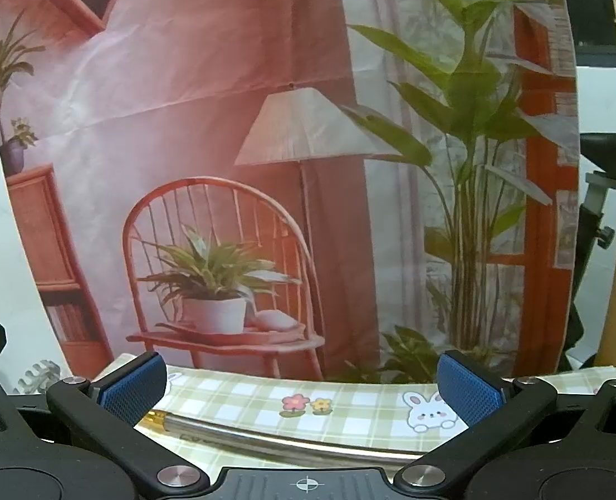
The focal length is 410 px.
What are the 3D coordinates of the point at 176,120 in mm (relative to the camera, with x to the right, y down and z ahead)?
(-238, -236, 708)

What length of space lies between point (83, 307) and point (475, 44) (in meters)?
0.997

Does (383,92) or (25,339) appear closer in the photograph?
(383,92)

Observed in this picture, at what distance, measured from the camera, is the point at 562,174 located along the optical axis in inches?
24.25

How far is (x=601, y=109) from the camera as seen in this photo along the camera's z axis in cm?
91.6

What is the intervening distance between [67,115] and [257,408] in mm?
693

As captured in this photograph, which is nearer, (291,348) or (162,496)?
(162,496)

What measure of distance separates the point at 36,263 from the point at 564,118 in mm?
1181

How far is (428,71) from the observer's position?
607mm

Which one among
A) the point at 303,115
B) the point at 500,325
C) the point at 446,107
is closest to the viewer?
the point at 446,107

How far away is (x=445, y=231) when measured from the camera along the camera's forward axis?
0.697 m

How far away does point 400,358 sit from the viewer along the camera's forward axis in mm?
806

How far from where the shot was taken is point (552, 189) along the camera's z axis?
62.9cm

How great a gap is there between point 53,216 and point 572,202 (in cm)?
106.9

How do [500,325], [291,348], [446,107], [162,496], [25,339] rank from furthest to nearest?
[25,339] → [291,348] → [500,325] → [446,107] → [162,496]

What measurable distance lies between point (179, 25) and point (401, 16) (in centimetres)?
38.4

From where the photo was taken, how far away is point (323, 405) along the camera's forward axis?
0.590 meters

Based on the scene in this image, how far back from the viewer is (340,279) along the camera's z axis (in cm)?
77.1

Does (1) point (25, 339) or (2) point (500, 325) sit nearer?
(2) point (500, 325)

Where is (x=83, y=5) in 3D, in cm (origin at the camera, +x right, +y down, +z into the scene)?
(-45.2, -49.8, 64.7)

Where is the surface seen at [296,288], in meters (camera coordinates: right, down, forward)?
(-0.023, 0.073, 0.793)

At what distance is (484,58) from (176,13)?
53.5cm

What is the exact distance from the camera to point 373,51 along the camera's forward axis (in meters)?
0.610
